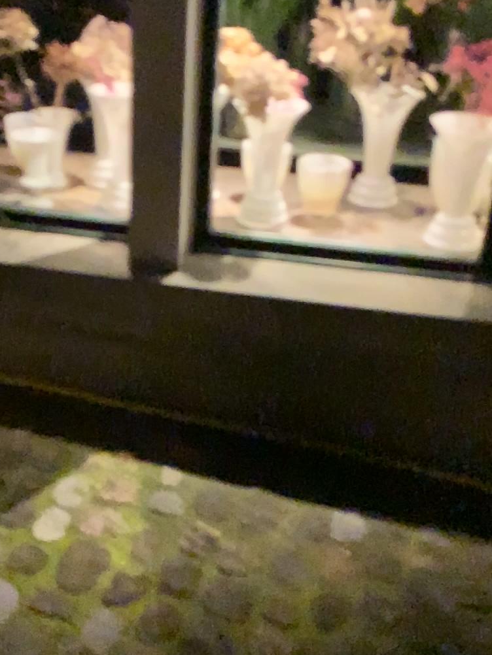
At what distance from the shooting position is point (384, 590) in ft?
6.58

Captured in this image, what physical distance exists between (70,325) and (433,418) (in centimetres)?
86

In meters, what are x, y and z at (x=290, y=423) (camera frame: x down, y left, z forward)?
(0.23, -0.10, 2.40)

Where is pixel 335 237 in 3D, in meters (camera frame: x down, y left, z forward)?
(-0.22, -0.21, 2.50)

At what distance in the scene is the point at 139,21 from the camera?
83.8 inches

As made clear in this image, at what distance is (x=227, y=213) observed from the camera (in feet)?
7.88

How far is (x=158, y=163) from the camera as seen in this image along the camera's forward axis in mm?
2255

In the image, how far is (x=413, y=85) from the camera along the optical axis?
2.70 m

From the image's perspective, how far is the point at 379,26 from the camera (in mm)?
2703

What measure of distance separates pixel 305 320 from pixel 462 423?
0.43 meters

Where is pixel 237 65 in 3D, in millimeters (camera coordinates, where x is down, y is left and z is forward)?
(-588, 21, 2325)

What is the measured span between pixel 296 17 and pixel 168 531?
1711 mm

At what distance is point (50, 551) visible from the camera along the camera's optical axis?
196 cm

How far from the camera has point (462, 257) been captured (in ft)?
7.96

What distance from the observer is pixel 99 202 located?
2898 millimetres
